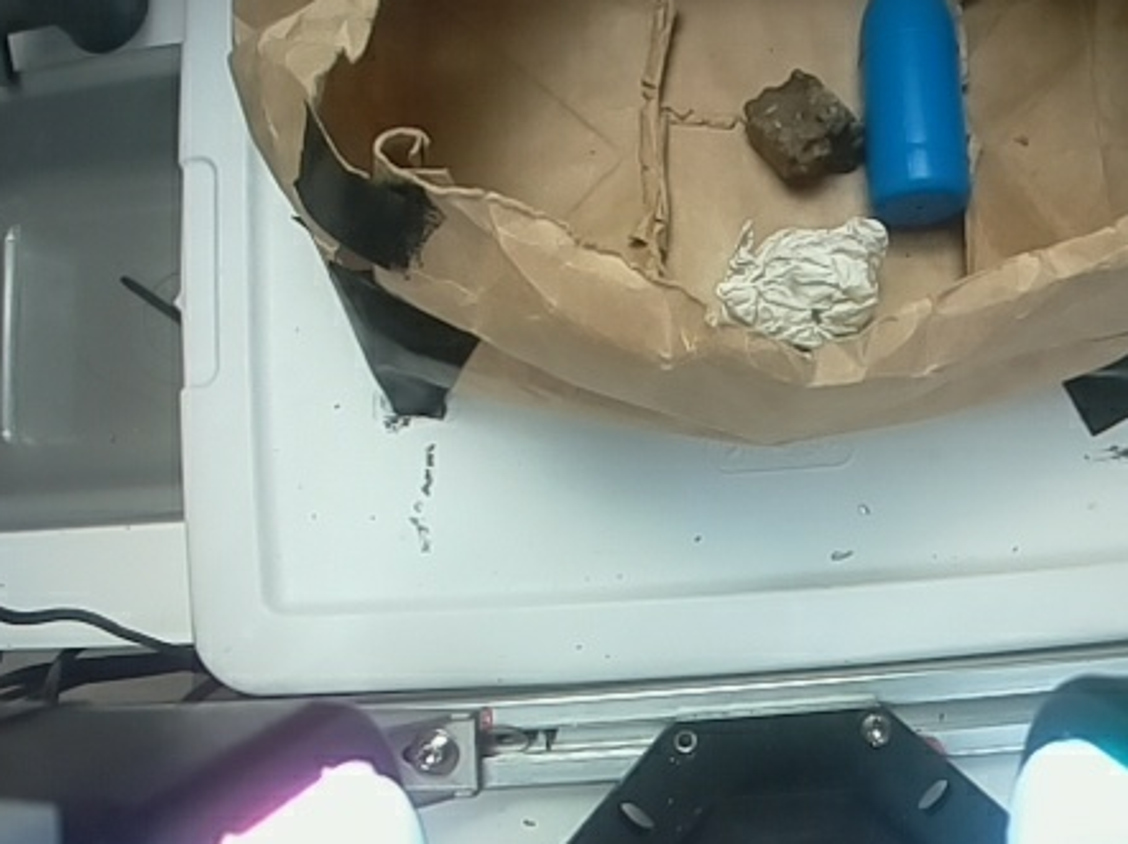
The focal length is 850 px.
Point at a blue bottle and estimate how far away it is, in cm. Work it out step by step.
Position in the image: (907, 42)
Endpoints: (863, 69), (957, 63)
Size in pixels = √((957 - 863)² + (69 - 63)²) = 94 px
Actual size ≈ 3.1 cm
Distance = focal length × actual size / size in pixels = 850 × 3.1 / 94 = 28.0 cm
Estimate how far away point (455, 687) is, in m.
0.284
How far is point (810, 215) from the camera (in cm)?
29.4
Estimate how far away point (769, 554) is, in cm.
28.1
